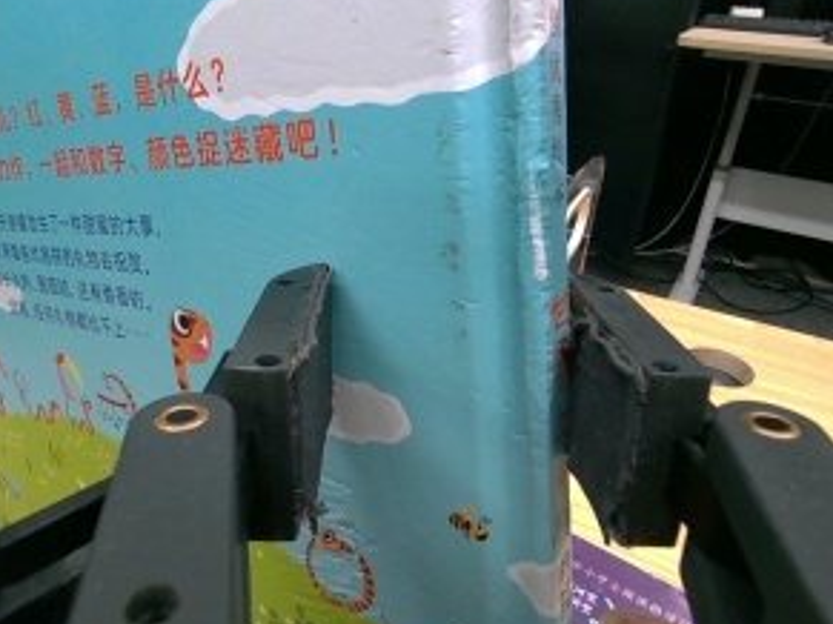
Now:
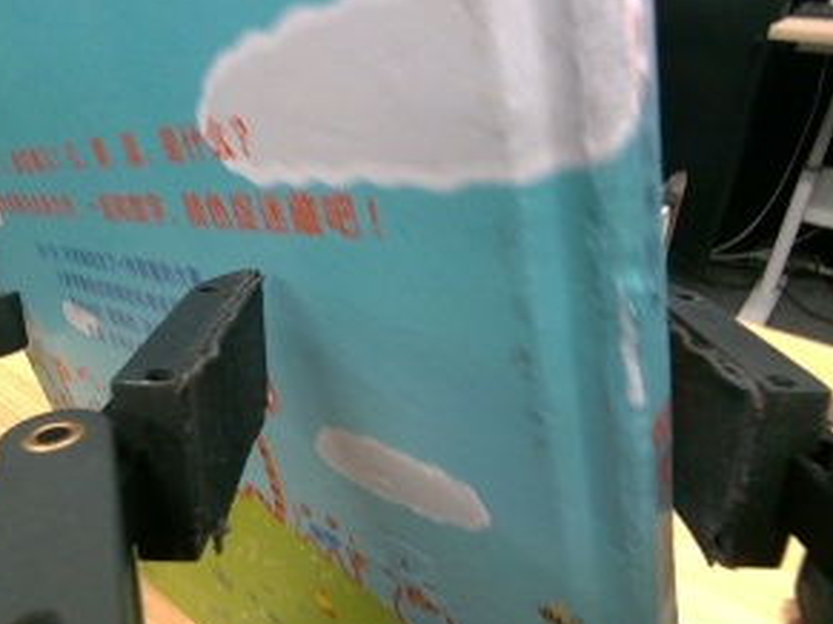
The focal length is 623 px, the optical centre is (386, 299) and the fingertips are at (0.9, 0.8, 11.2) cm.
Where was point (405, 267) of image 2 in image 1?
[355, 179]
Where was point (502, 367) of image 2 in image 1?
[433, 264]
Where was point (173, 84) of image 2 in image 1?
[157, 32]
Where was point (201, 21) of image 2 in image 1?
out of view
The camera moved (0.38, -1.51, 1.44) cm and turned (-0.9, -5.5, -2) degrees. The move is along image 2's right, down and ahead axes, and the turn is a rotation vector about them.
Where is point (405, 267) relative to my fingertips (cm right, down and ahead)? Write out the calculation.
Match in image 1: (355, 179)
Lens distortion: small
Without the rotation = (355, 179) rotated by (0.9, 5.5, 2) degrees = (419, 169)
Parallax in y = 169 − 267 = -98 px
Pixels from centre = 169 − 299 = -130 px
Depth = (focal length × move down − pixels from centre × move ahead) / parallax = (623 × (-1.51) − (-130) × 1.44) / (-98) = (-940.73 − (-187.2)) / (-98) = -753.53 / (-98) = 7.7 cm
Right of the camera = (x − centre x) × depth / focal length = (405 − 386) × 7.7 / 623 = 0.2 cm
Down from the camera = (y − centre y) × depth / focal length = (267 − 299) × 7.7 / 623 = -0.4 cm
Offset = (right, down, depth) − fingertips = (0.2, -0.4, 7.7) − (0.9, 0.8, 11.2) = (-0.7, -1.2, -3.5) cm
Between the fingers? no
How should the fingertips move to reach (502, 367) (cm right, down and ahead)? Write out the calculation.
Match in image 1: (433, 264)
Lens distortion: small
Without the rotation = (433, 264) rotated by (0.9, 5.5, 2) degrees = (495, 256)
Parallax in y = 256 − 367 = -111 px
Pixels from centre = 256 − 299 = -43 px
Depth = (focal length × move down − pixels from centre × move ahead) / parallax = (623 × (-1.51) − (-43) × 1.44) / (-111) = (-940.73 − (-61.92)) / (-111) = -878.81 / (-111) = 7.9 cm
Right of the camera = (x − centre x) × depth / focal length = (502 − 386) × 7.9 / 623 = 1.5 cm
Down from the camera = (y − centre y) × depth / focal length = (367 − 299) × 7.9 / 623 = 0.9 cm
Offset = (right, down, depth) − fingertips = (1.5, 0.9, 7.9) − (0.9, 0.8, 11.2) = (0.6, 0.1, -3.3) cm
Between the fingers? maybe
